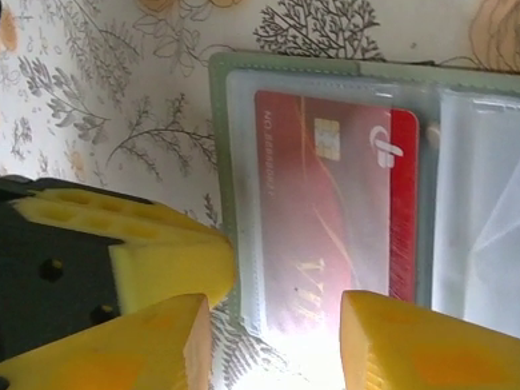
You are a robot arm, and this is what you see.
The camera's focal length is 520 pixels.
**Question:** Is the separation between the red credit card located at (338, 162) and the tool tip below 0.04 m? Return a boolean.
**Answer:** false

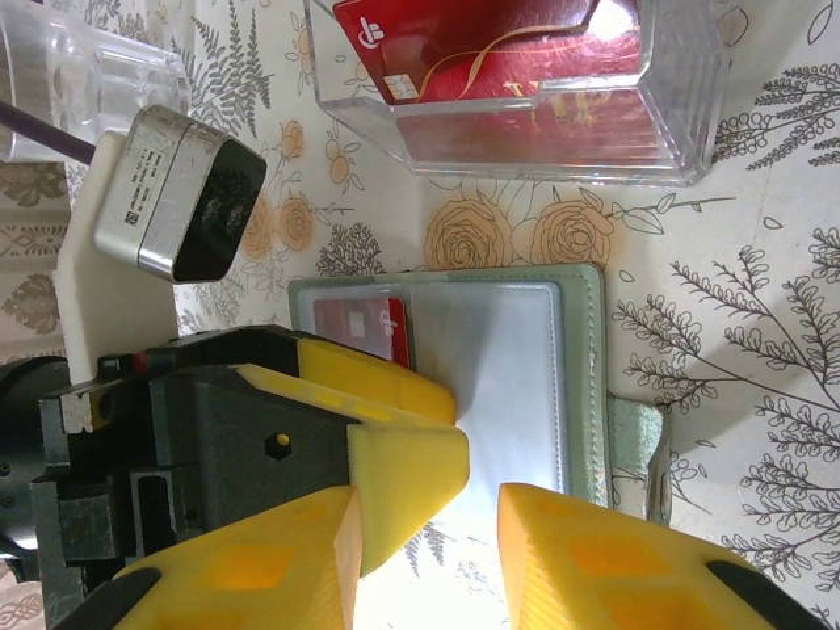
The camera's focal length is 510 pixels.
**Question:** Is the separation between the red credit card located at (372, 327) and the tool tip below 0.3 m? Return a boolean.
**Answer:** true

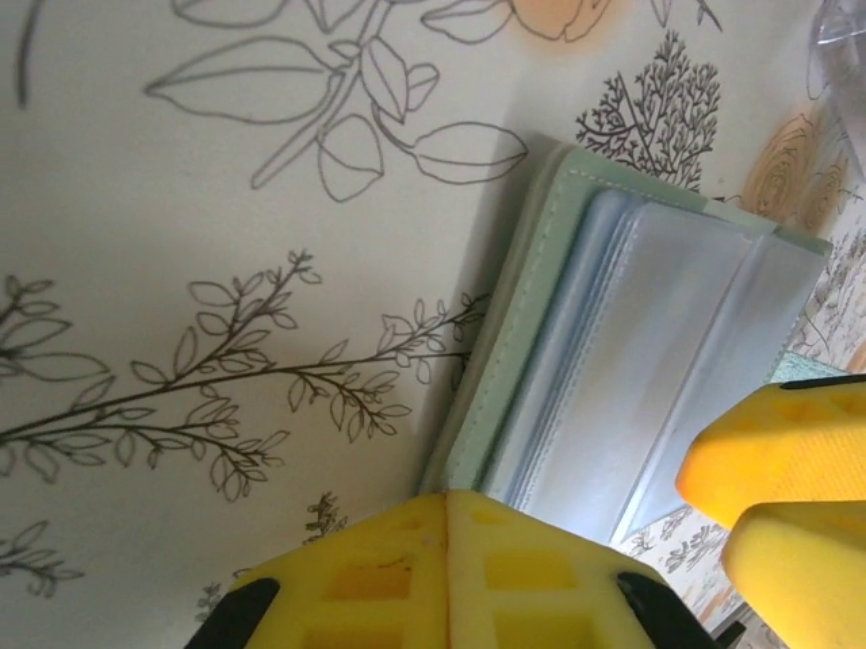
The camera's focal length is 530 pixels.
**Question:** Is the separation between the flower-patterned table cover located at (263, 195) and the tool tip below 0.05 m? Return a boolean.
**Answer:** false

